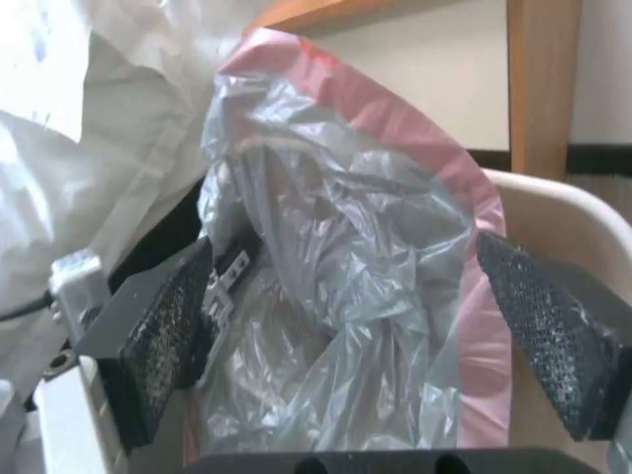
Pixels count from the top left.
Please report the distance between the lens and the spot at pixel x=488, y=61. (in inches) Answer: 12.9 inches, roughly.
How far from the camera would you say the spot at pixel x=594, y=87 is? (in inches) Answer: Depth: 22.8 inches.
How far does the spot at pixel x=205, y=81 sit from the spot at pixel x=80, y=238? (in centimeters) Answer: My estimate is 19.2 centimeters.
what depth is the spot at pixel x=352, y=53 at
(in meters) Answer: Estimated at 0.417 meters.
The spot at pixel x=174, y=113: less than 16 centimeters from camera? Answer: Nope.
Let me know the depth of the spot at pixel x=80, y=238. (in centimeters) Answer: Roughly 33.0 centimeters.
